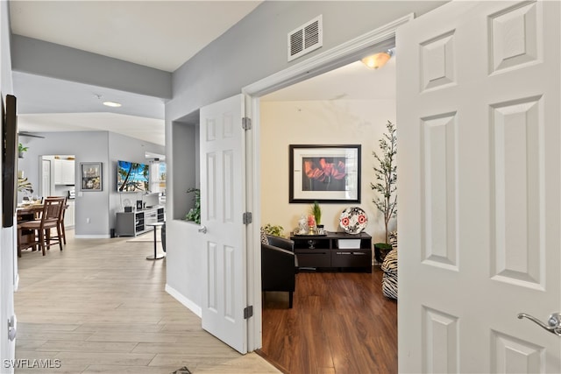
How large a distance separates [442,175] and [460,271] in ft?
1.17

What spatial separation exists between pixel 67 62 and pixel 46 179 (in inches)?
288

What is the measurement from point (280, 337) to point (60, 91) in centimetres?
375

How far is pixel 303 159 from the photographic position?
4.76 m

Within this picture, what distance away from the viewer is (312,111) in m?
4.75

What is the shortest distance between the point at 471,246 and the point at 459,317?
0.89 ft

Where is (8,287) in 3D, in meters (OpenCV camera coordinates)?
(-1.84, 0.68, 1.95)

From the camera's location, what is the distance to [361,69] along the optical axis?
3441mm

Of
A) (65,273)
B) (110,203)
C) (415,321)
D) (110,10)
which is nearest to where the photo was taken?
(415,321)

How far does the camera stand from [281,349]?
2355 millimetres

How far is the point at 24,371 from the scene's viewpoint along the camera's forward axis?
2082mm

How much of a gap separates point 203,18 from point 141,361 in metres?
2.69

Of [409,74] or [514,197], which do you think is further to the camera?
[409,74]

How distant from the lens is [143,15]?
2.25m

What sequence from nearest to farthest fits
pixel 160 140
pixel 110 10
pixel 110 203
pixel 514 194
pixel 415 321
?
pixel 514 194, pixel 415 321, pixel 110 10, pixel 110 203, pixel 160 140

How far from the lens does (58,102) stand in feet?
13.2

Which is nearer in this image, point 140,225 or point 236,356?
point 236,356

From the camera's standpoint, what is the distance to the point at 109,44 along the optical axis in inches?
107

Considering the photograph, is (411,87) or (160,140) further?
(160,140)

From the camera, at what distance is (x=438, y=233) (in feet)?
3.69

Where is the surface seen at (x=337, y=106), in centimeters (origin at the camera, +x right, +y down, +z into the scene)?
(92, -131, 471)

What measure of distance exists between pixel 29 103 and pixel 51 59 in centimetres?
213

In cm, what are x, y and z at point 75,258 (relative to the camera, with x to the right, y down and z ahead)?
(-370, 130, 523)
